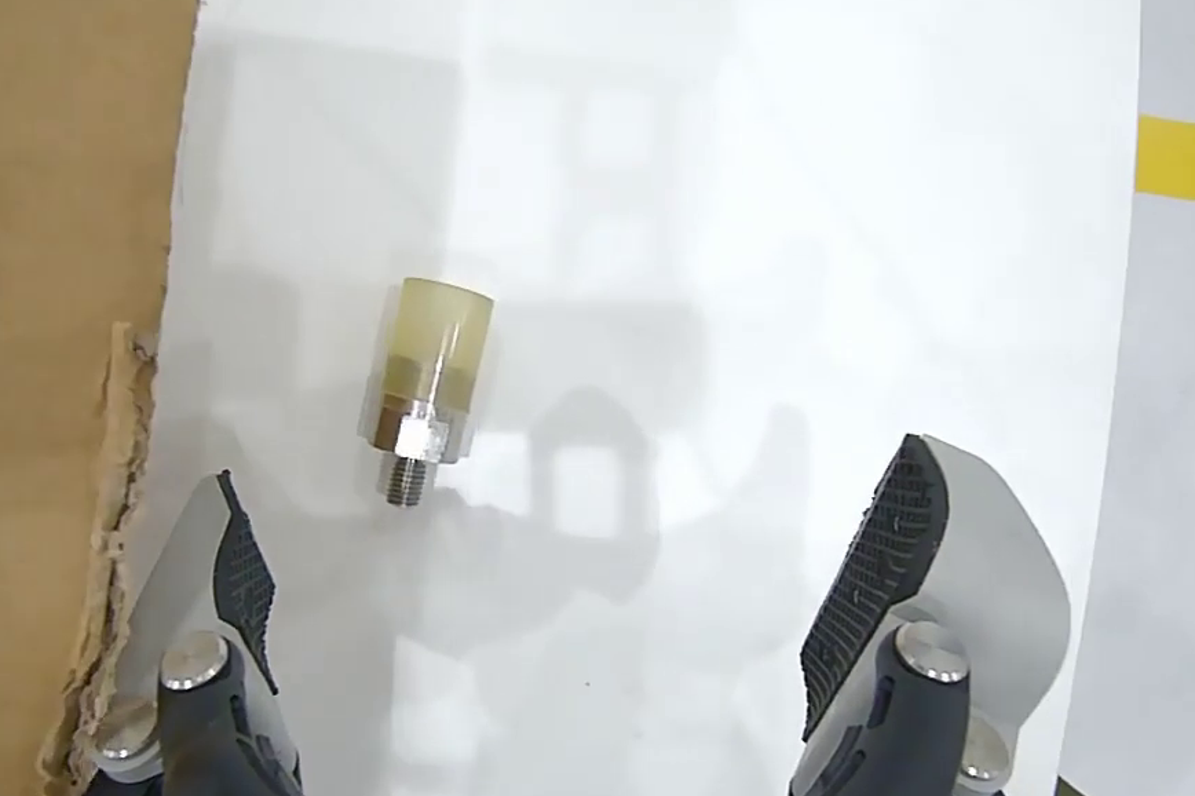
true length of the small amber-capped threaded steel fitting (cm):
6.2
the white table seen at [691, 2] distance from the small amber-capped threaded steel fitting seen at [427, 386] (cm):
13.6
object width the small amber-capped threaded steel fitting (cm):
2.4
